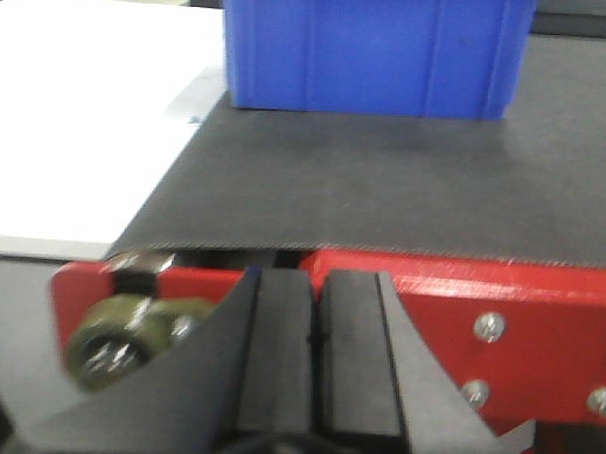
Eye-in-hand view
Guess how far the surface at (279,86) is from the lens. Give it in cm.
61.0cm
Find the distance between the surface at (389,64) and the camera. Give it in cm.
59.6cm
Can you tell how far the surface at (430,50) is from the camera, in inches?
23.1in
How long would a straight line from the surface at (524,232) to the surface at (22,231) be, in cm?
36.7cm
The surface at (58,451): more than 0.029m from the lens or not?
Yep
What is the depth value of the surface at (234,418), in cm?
8.2cm
